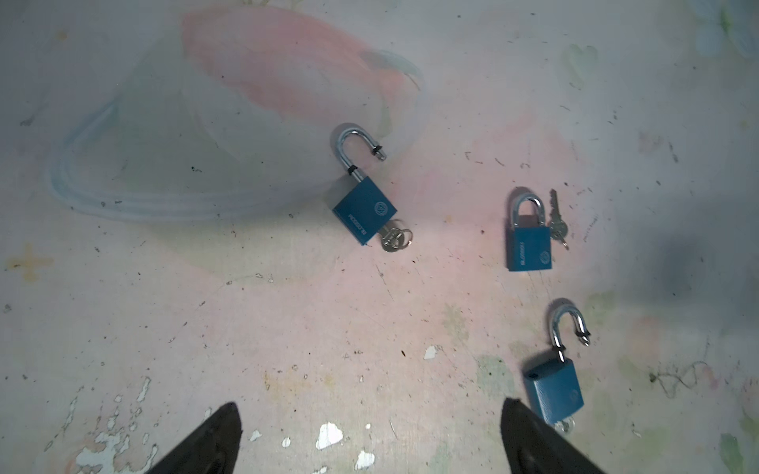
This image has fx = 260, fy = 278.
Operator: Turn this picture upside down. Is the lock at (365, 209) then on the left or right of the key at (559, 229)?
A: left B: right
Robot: B: right
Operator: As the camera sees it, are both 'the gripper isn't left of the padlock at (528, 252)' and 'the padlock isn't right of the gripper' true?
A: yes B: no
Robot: B: no
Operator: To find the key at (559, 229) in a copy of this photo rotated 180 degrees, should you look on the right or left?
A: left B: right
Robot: A: left
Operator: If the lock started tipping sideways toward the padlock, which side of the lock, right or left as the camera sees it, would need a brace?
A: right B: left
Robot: A: right
